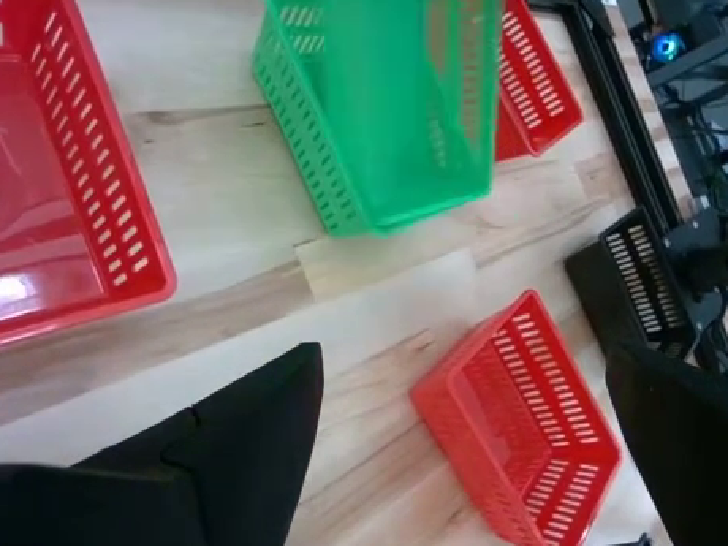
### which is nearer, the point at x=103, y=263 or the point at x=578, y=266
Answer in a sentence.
The point at x=103, y=263 is in front.

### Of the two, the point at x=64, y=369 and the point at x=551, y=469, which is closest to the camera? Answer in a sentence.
That would be the point at x=64, y=369.

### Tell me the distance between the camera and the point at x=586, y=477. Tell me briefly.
Maybe 14.3 in.

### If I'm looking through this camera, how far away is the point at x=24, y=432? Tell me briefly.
About 9.0 in.

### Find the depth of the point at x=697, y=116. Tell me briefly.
Roughly 99.1 in from the viewpoint.

